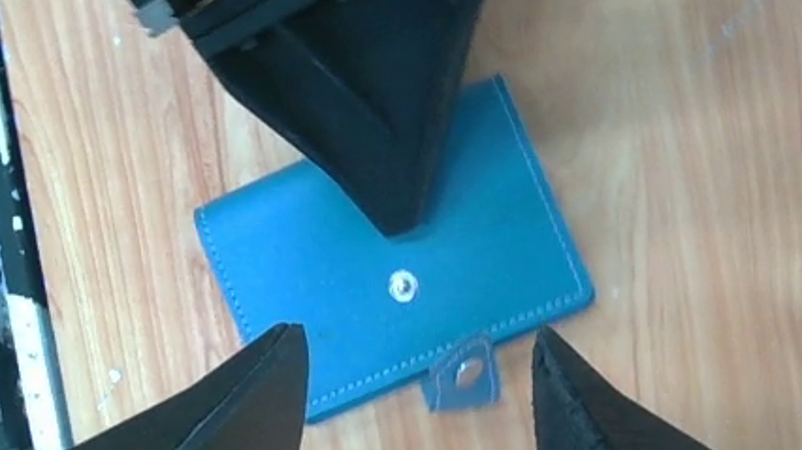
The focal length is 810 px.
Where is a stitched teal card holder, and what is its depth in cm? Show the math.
Location: (400, 298)
Edge pixels: (237, 324), (548, 188)
Size in pixels = sqrt((548 - 237)^2 + (324 - 188)^2) = 339 px
True size ≈ 10.3 cm
Distance = focal length * true size / size in pixels = 810 * 10.3 / 339 = 24.6 cm
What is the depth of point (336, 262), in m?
0.24
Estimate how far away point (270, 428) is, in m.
0.12
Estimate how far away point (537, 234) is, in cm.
24.2
